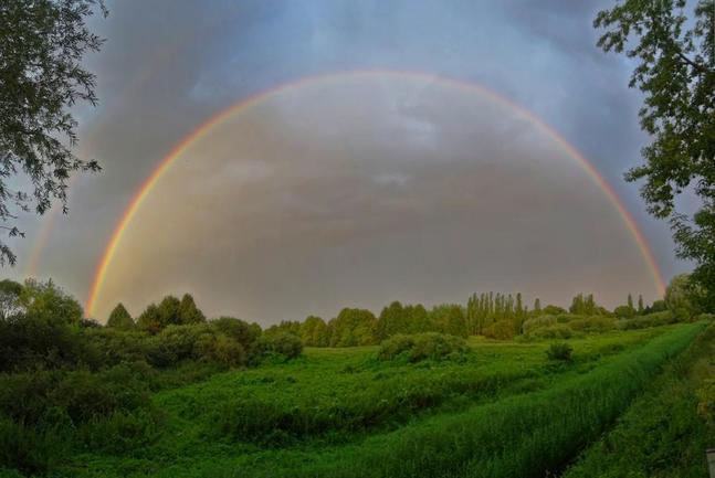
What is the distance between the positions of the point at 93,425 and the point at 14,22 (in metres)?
8.81

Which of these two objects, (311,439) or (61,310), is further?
(61,310)

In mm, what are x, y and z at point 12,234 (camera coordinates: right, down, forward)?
(-7822, -100, 13055)

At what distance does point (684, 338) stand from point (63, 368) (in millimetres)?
34551

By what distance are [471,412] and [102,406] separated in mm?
9653

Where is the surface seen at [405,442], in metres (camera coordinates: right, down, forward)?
(0.96, 4.12, 11.67)

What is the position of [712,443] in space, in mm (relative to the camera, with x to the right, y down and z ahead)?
(5981, 3447, 9703)

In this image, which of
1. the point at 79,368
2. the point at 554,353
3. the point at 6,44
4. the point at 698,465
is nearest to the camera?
the point at 698,465

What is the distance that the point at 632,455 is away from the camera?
10.7 meters

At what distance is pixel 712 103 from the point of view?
45.8ft

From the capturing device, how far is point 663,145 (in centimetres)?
1448

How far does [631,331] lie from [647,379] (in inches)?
1563

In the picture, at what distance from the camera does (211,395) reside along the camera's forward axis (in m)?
18.0

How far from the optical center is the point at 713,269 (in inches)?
560

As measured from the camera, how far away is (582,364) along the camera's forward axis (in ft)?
88.8

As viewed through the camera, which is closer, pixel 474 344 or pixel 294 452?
pixel 294 452

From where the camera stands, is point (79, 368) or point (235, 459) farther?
point (79, 368)

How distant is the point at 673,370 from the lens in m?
21.4

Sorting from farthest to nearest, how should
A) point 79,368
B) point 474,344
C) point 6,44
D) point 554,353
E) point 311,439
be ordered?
point 474,344, point 554,353, point 79,368, point 311,439, point 6,44

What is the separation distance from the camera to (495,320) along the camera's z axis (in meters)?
72.4

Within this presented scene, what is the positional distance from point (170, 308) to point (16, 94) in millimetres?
23658

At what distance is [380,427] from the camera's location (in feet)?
49.9

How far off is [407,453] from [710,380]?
5.85 meters
